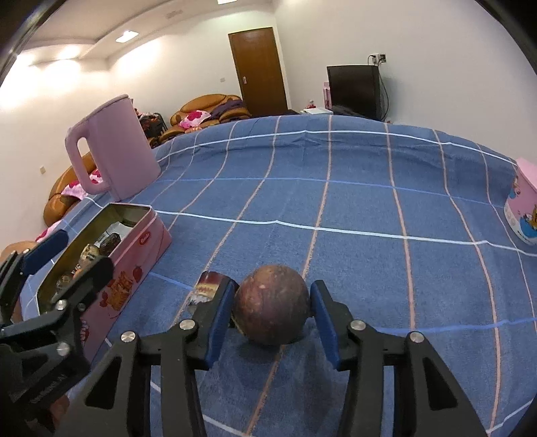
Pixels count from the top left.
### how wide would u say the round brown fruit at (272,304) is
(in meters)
0.043 m, roughly.

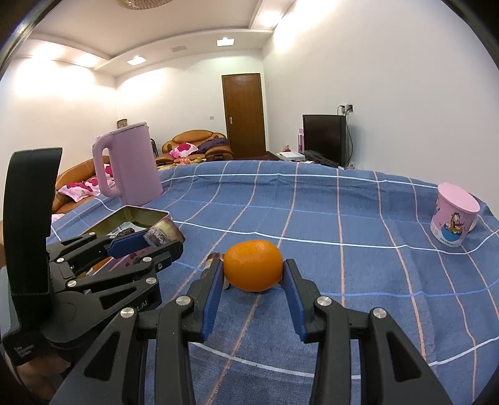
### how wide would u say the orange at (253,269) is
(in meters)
0.037 m, roughly.

